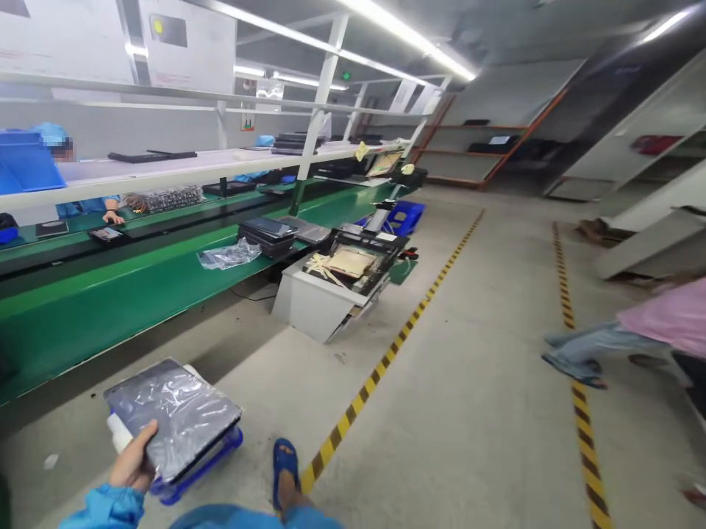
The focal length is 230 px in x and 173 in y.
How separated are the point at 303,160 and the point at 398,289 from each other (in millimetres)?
1656

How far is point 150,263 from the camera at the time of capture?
2.382 ft

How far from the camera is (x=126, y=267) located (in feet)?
2.21

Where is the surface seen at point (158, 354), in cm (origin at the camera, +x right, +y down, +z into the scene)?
(-92.8, 64.3, 92.2)

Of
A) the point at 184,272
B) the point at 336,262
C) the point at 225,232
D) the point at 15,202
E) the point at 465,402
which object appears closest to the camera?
the point at 15,202

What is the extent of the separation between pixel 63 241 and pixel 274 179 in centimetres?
207.3

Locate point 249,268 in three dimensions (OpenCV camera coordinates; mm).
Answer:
(-413, 23, 967)

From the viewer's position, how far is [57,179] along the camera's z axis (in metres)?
0.34

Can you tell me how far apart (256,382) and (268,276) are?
97.2cm

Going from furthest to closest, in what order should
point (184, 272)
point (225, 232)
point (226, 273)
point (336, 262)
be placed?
point (336, 262) > point (225, 232) > point (226, 273) > point (184, 272)

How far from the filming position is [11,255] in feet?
1.66

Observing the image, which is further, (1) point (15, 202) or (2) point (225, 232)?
(2) point (225, 232)

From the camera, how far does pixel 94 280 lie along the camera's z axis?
0.55 meters

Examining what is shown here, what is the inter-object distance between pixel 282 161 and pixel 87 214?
1484 millimetres

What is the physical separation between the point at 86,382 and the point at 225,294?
38.32 inches

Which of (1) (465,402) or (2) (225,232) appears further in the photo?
(1) (465,402)

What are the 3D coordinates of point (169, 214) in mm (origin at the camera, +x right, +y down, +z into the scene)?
(-1119, -458, 1218)

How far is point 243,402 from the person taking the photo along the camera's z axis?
1.02 metres

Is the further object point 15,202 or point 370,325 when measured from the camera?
point 370,325

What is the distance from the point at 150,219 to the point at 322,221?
1.27 metres

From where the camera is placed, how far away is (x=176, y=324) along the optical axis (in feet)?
3.35

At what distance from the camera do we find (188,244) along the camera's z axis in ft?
3.06

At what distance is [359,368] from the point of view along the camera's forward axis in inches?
61.66
